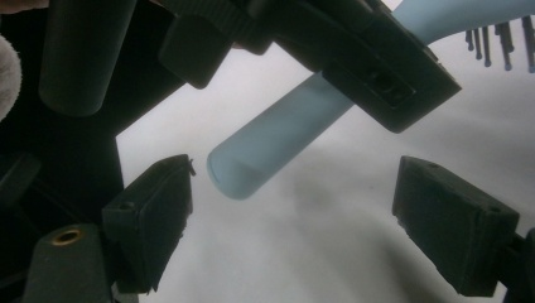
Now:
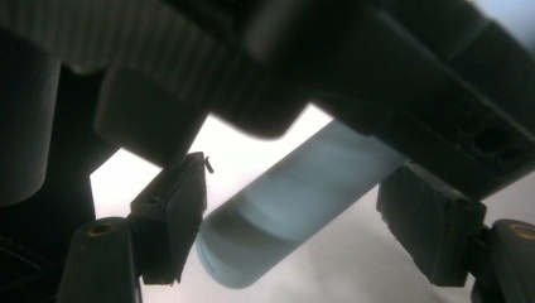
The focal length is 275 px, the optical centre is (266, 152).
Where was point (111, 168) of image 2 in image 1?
[137, 130]
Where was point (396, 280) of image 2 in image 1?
[369, 219]
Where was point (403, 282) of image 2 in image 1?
[374, 220]
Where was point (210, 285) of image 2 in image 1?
[220, 222]
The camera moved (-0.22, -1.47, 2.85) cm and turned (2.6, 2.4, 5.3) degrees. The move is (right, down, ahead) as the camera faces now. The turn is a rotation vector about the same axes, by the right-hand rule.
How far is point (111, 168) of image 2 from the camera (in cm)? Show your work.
In image 1: (137, 130)
Lens distortion: small
Corrected for the turn = (137, 130) rotated by (-2.6, -2.4, -5.3) degrees = (122, 155)
Shift in y = 155 - 168 = -13 px
Pixels from centre = 155 - 152 = 3 px
Depth = (focal length · move down - pixels from centre · move ahead) / shift = (275 · (-1.47) - 3 · 2.85) / (-13) = (-404.25 - 8.55) / (-13) = -412.8 / (-13) = 31.8 cm
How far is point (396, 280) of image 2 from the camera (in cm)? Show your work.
In image 1: (369, 219)
Lens distortion: small
Corrected for the turn = (369, 219) rotated by (-2.6, -2.4, -5.3) degrees = (363, 222)
Shift in y = 222 - 280 = -58 px
Pixels from centre = 222 - 152 = 70 px
Depth = (focal length · move down - pixels from centre · move ahead) / shift = (275 · (-1.47) - 70 · 2.85) / (-58) = (-404.25 - 199.5) / (-58) = -603.75 / (-58) = 10.4 cm
